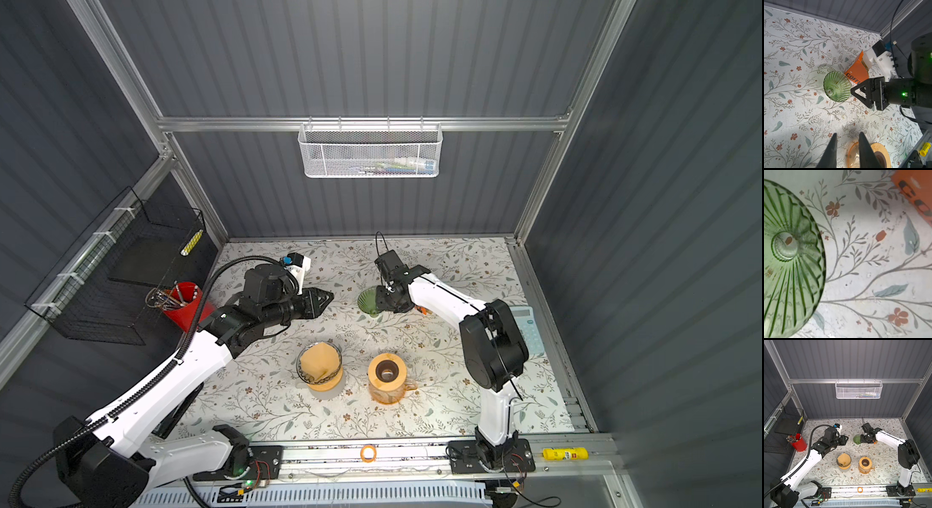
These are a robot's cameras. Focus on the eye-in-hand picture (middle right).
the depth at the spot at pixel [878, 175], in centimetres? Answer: 18.0 cm.
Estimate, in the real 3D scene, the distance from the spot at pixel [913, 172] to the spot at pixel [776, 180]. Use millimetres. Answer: Roughly 122 mm in a straight line.
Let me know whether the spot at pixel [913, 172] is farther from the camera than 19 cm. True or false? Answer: false
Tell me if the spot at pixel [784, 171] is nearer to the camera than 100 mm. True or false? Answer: false
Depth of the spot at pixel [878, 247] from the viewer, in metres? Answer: Roughly 0.189 m.
